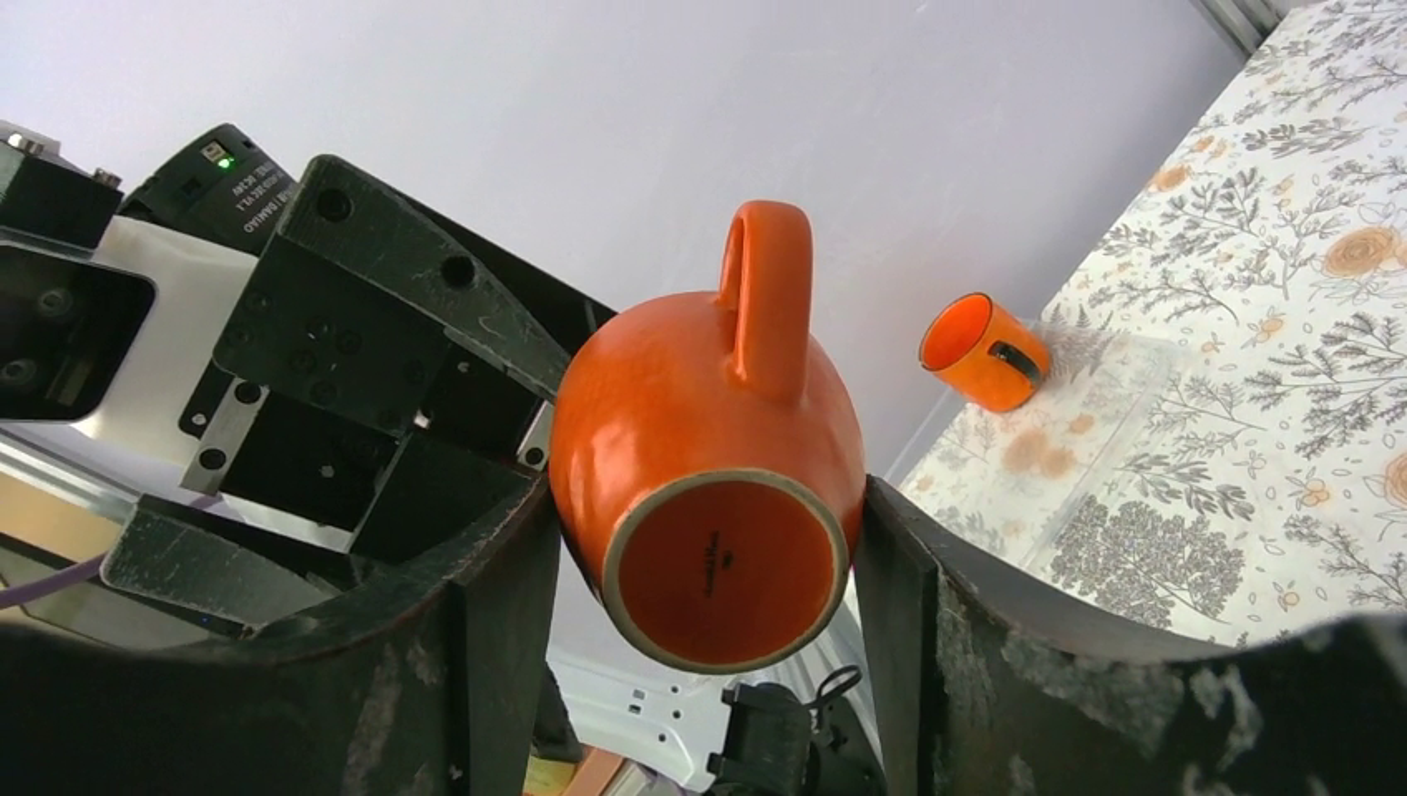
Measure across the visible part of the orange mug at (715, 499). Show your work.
Actual span ≈ 6.8 cm
Endpoints: (665, 295), (757, 667)
Apparent span = √((757 - 665)² + (667 - 295)²) = 383 px
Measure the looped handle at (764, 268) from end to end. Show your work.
Actual span ≈ 3.1 cm
Endpoints: (759, 392), (768, 202)
Apparent span = √((768 - 759)² + (392 - 202)²) = 190 px
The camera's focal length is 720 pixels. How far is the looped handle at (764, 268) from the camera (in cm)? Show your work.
Depth = focal length · actual span / apparent span = 720 · 3.1 / 190 = 11.7 cm
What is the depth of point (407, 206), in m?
0.17
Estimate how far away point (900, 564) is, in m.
0.11
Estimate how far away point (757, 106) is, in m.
0.68
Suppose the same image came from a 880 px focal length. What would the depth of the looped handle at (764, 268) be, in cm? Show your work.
Depth = focal length · actual span / apparent span = 880 · 3.1 / 190 = 14.4 cm
